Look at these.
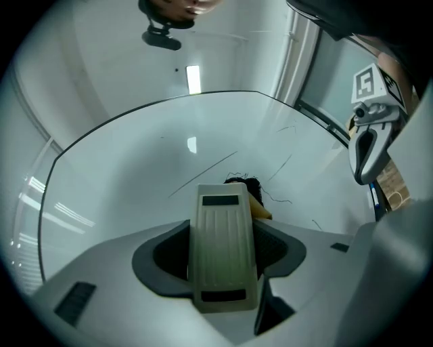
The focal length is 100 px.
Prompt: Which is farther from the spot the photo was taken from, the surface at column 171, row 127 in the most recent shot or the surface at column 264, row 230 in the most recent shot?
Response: The surface at column 171, row 127 in the most recent shot

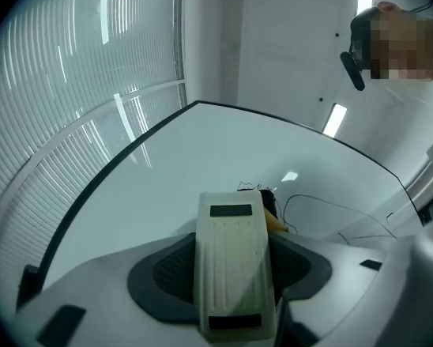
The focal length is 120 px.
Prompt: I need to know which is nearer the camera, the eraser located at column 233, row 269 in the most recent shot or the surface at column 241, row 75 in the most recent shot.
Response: The eraser located at column 233, row 269 in the most recent shot

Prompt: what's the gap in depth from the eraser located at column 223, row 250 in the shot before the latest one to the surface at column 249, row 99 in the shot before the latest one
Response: Roughly 34.3 cm

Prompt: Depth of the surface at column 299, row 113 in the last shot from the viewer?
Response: Roughly 146.7 cm

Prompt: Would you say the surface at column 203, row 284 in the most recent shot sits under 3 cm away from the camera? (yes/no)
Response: No

